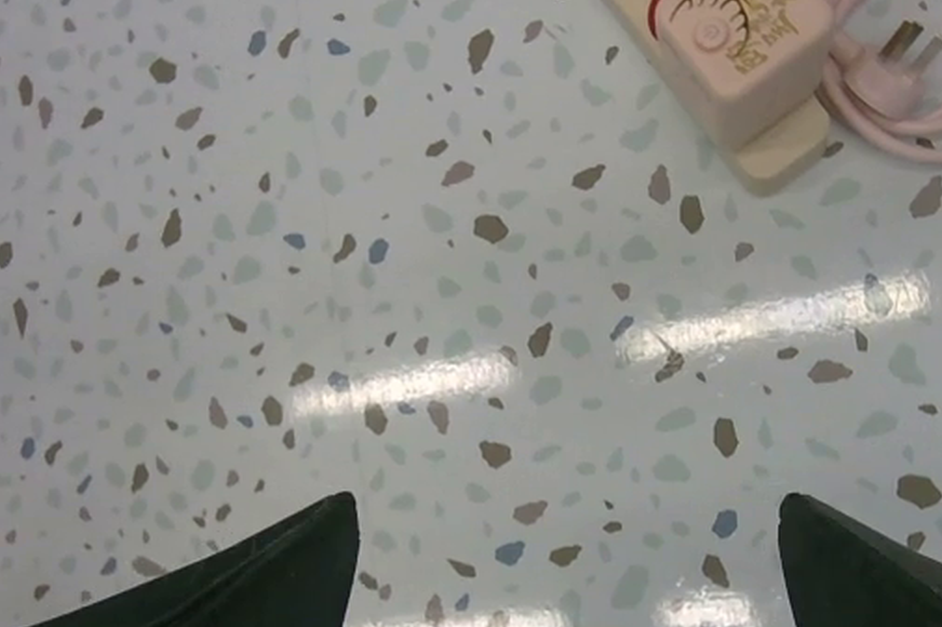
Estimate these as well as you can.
Does the end effector need a leftward or rightward shift to align with the plug at pixel (887, 82)?
right
What's the camera depth reading for the plug at pixel (887, 82)? (Unit: millimeters) Digits only.
332
